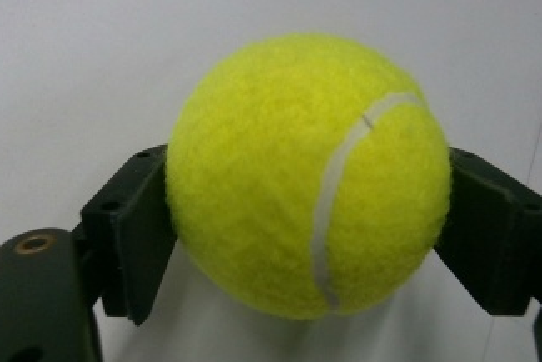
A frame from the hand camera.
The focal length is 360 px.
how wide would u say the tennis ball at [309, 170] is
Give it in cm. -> 6.2 centimetres.
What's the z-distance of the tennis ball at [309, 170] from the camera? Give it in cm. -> 6.6 centimetres.
